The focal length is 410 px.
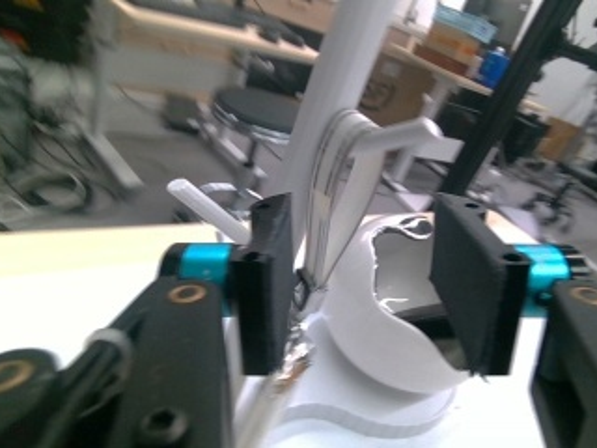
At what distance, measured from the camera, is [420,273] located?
346 millimetres

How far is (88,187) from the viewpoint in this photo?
4.833 feet

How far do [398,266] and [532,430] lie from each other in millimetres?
177

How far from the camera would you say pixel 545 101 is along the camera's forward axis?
3.626 metres

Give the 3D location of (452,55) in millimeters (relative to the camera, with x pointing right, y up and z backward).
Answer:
(842, 923, -2147)

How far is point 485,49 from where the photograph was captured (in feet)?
6.899

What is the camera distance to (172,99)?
2311mm

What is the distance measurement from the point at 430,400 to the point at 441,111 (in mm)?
2345

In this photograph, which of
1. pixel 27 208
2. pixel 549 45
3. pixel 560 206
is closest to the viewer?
pixel 549 45

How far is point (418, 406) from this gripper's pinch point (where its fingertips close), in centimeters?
23.3

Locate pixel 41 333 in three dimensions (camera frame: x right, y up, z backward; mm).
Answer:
(-161, -69, -267)

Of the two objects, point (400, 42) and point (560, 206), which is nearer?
point (400, 42)

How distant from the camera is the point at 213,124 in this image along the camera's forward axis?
221.1 cm

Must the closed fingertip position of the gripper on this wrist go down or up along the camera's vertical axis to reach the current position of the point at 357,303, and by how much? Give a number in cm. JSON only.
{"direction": "down", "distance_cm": 4.4}

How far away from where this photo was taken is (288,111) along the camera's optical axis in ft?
4.088

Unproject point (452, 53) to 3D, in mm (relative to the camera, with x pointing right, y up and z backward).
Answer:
(841, 932, -2144)

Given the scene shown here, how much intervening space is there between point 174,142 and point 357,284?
1903 mm

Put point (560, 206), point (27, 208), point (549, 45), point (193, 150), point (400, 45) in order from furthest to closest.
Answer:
point (560, 206)
point (400, 45)
point (193, 150)
point (27, 208)
point (549, 45)

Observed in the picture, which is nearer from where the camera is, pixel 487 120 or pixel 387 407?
pixel 387 407

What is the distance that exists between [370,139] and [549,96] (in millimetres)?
4344

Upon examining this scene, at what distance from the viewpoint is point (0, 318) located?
10.52 inches

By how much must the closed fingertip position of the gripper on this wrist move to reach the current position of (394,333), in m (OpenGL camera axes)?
(0.041, -0.060, -0.134)

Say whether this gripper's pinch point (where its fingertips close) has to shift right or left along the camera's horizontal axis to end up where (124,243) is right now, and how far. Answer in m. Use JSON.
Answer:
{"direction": "left", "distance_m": 0.173}

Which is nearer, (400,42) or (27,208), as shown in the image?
(27,208)

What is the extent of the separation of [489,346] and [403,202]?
2348 millimetres

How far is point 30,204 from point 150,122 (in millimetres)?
894

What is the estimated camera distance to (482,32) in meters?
2.047
